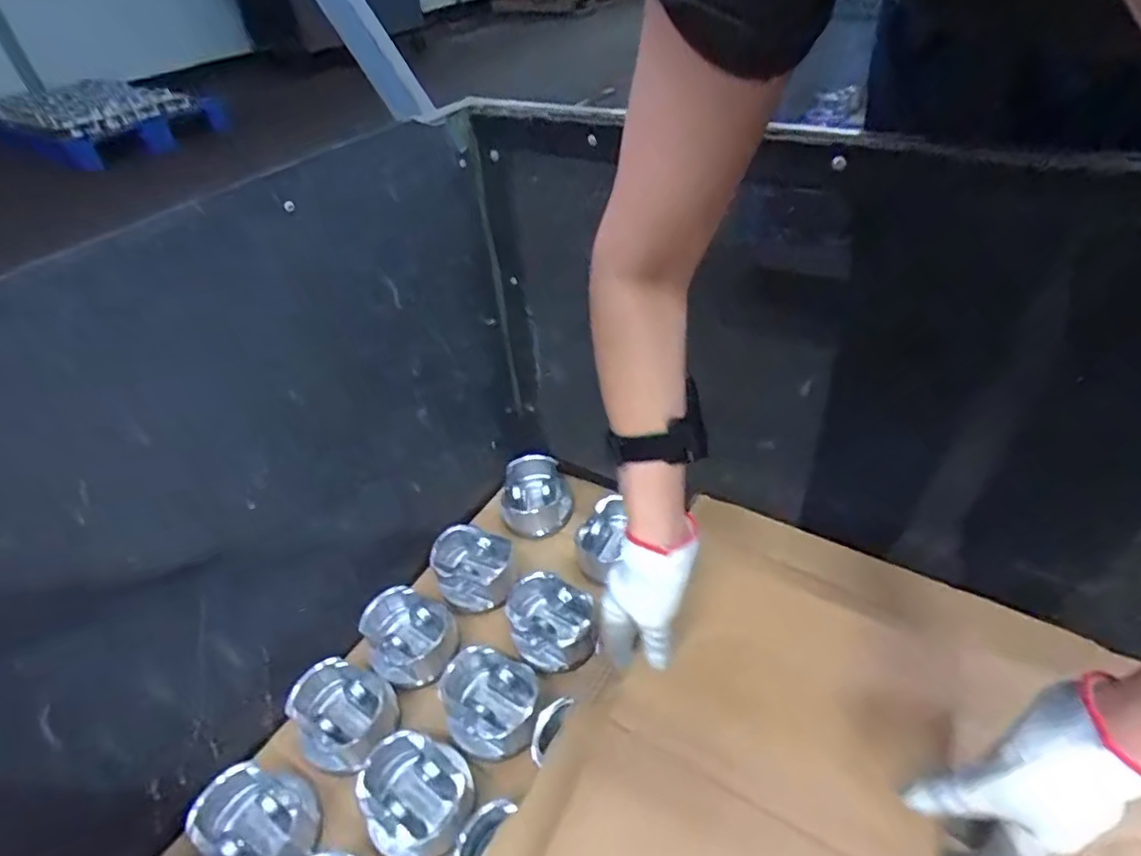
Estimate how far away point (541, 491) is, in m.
0.745
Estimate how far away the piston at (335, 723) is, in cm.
58.1
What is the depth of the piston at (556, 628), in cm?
64.5
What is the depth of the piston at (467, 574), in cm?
69.9
